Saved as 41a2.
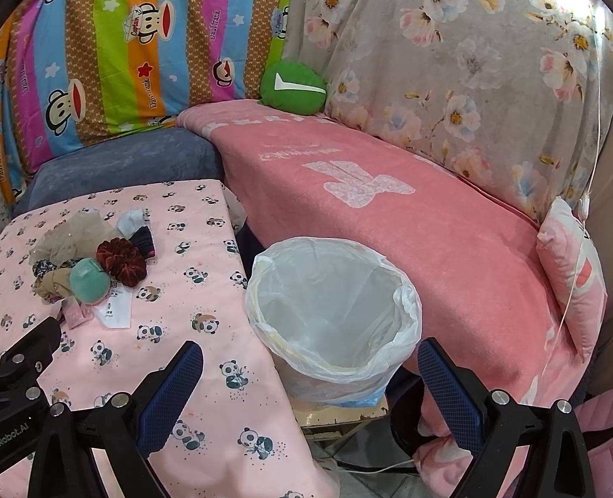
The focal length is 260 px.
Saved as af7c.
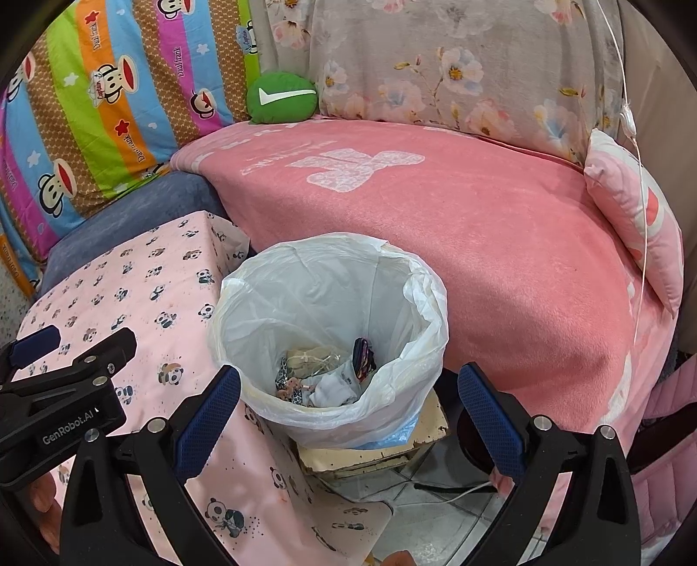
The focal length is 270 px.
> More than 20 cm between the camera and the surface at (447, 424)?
Yes.
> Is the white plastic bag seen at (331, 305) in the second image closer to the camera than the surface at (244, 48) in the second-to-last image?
Yes.
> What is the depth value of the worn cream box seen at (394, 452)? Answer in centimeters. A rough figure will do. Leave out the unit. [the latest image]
39
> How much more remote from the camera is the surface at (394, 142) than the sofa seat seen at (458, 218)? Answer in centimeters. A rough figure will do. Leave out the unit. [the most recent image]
29
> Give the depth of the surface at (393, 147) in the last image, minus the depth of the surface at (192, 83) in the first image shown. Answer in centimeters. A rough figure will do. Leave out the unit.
-34
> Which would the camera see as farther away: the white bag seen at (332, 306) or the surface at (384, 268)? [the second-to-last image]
white bag seen at (332, 306)
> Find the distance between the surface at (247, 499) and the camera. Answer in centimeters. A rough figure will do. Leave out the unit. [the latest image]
15
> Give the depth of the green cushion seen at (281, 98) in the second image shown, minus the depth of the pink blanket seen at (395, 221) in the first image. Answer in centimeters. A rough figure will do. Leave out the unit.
48
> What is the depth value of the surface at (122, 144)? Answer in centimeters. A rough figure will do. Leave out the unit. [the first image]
82
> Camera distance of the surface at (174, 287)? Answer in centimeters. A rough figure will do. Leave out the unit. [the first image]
34
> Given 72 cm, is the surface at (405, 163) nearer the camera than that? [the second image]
Yes.
